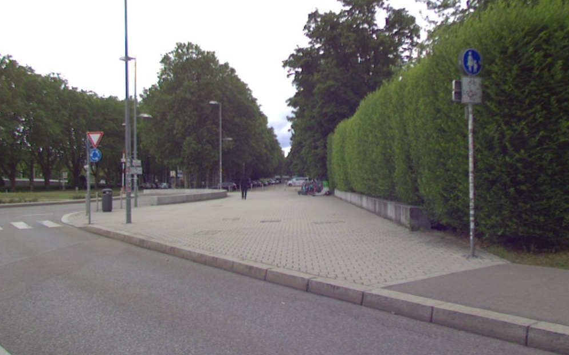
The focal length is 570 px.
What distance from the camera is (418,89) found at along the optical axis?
13118 millimetres

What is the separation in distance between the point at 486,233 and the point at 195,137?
6954 centimetres

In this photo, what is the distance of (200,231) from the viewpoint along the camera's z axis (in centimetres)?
1336

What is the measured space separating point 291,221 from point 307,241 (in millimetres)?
4832

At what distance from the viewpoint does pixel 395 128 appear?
1543 cm

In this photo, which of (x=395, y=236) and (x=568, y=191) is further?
(x=395, y=236)

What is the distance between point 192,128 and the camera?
79.4m

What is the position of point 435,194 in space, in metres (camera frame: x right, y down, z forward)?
(3.23, 0.36, 12.22)

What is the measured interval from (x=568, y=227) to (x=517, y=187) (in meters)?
1.01

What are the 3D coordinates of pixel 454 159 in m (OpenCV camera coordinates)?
(3.09, -0.32, 10.41)

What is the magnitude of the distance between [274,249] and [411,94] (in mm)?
6050

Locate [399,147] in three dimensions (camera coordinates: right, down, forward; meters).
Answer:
(2.94, -0.75, 14.64)

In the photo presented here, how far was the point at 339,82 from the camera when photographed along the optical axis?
40.0 metres

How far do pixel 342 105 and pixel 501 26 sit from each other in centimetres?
3061

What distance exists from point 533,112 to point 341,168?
20019 millimetres

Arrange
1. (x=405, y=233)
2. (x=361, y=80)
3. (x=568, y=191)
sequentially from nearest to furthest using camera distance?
(x=568, y=191) → (x=405, y=233) → (x=361, y=80)

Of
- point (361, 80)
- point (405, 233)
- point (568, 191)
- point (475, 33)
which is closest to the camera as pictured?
point (568, 191)

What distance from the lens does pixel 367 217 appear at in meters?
16.5

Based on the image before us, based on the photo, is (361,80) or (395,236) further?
(361,80)

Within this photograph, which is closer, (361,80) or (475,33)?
(475,33)

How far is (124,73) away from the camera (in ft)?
63.1

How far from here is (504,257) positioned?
8.24 metres

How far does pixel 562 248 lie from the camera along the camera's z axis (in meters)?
8.91
